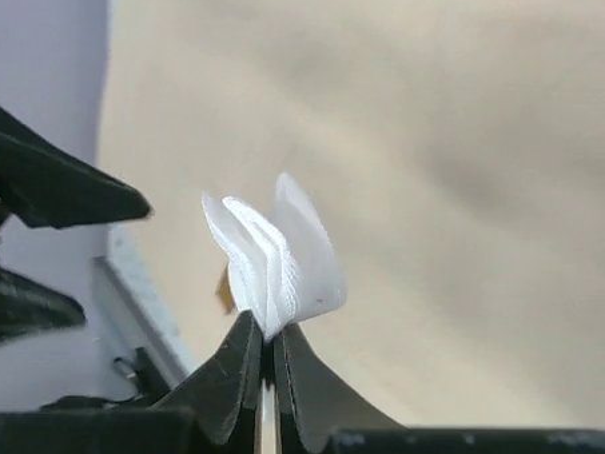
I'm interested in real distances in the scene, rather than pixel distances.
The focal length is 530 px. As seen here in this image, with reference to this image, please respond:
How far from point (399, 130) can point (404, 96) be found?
17 millimetres

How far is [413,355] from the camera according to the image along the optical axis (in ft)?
0.942

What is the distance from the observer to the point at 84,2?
2.017 ft

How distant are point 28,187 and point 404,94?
0.592 ft

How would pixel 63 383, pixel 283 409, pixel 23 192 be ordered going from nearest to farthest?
pixel 283 409
pixel 23 192
pixel 63 383

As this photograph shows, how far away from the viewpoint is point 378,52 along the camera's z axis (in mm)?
280

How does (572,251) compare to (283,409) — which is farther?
(572,251)

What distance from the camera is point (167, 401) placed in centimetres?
8.2

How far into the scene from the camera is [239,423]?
0.234 ft

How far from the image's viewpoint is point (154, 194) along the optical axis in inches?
22.88

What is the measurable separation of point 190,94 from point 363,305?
0.867 ft

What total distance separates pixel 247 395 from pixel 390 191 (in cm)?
21.3

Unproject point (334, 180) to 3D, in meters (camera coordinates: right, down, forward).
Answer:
(0.019, -0.027, 0.323)

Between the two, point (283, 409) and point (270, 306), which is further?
point (270, 306)

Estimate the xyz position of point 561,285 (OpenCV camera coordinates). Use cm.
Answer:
(10.4, 2.4, 21.4)

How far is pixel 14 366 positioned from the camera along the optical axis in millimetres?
799

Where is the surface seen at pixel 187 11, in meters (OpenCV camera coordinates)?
(-0.098, -0.183, 0.453)

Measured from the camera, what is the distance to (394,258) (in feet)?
0.950

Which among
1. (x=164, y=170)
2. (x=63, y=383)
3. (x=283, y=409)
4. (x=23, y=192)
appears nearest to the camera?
(x=283, y=409)

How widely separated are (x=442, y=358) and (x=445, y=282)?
0.041m

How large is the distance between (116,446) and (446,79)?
0.244 m

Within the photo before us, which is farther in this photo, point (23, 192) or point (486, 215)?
point (486, 215)

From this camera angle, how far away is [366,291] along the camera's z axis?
312 mm
